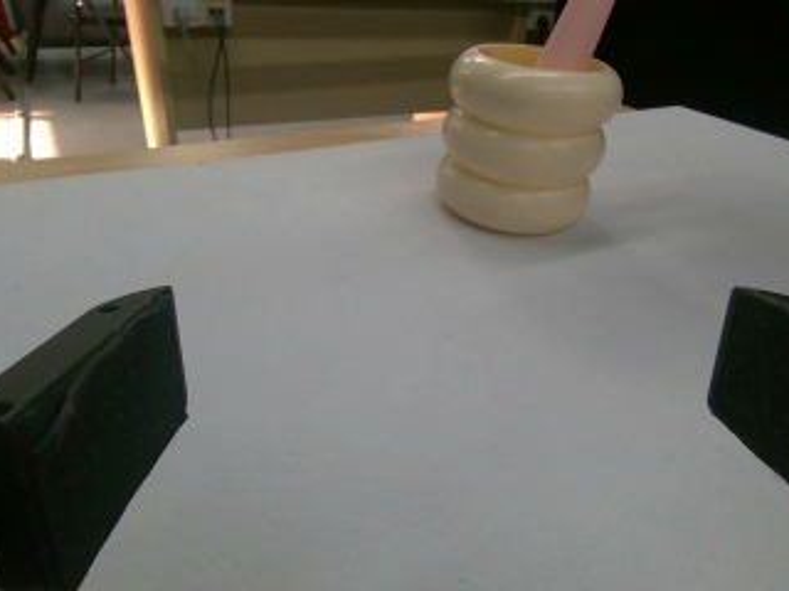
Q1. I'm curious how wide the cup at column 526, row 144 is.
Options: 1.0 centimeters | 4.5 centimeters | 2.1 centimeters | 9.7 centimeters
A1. 9.7 centimeters

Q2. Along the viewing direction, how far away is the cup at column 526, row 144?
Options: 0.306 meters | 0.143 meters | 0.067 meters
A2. 0.306 meters

